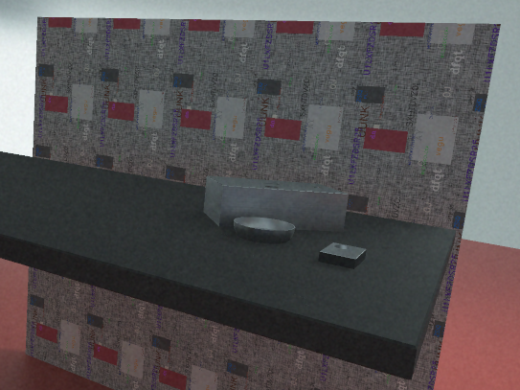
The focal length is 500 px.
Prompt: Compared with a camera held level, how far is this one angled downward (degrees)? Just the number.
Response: 8

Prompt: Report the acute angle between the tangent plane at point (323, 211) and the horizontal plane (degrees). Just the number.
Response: 90

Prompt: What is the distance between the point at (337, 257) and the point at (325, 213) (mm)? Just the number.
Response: 210

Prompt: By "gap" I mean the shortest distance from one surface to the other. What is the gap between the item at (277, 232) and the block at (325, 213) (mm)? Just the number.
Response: 14

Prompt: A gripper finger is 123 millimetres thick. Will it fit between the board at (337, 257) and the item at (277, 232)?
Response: No

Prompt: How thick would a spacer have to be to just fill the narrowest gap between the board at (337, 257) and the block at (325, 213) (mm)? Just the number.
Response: 131

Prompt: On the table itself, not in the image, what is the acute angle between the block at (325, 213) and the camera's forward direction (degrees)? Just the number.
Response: 70

